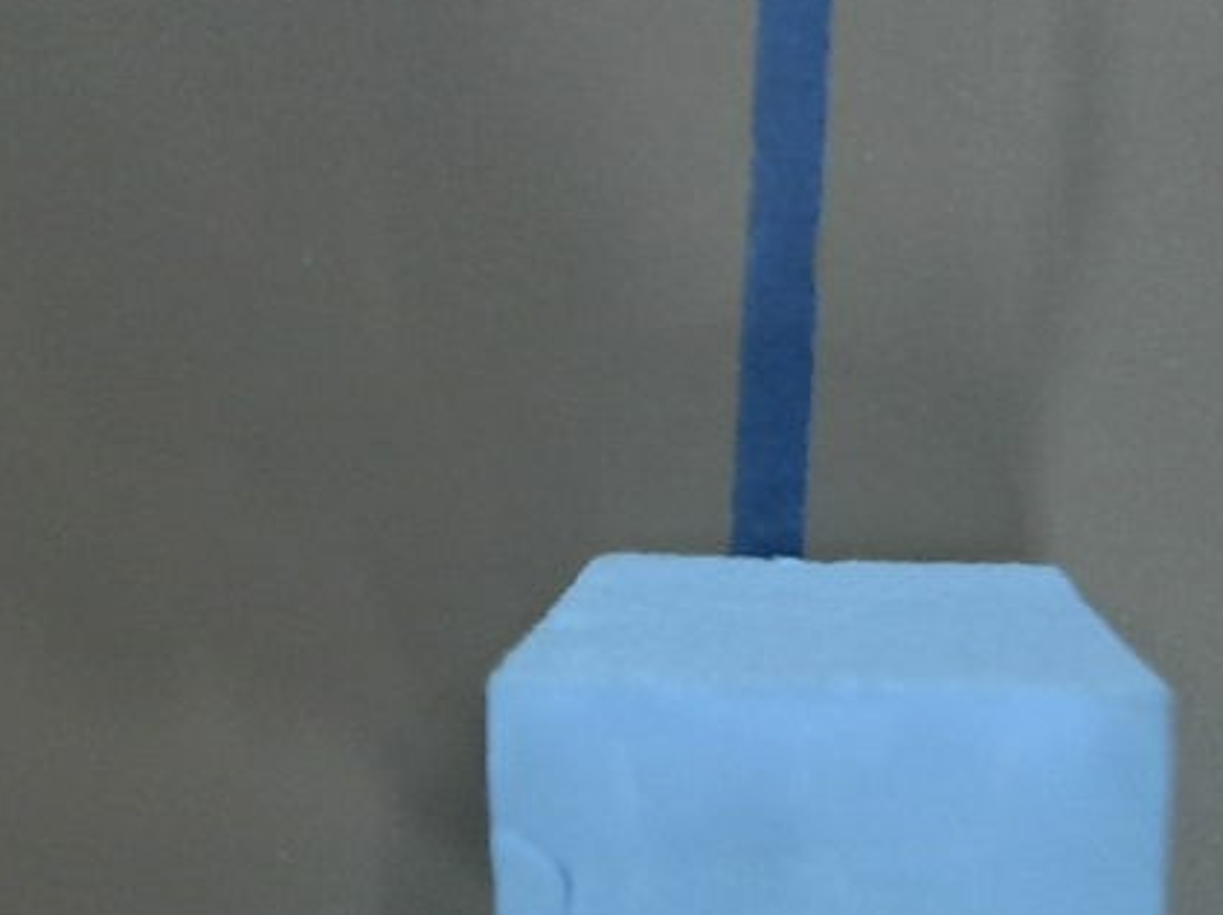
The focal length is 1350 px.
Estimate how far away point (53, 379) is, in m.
0.182
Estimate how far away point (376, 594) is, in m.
0.182
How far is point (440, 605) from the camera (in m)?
0.182
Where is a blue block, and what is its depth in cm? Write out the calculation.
Position in the image: (759, 753)
Opposite edges: (489, 755), (1169, 755)
Span in the image = 1169 - 489 = 680 px
Physical span: about 6.0 cm
Distance = focal length * physical span / span in the image = 1350 * 6.0 / 680 = 11.9 cm
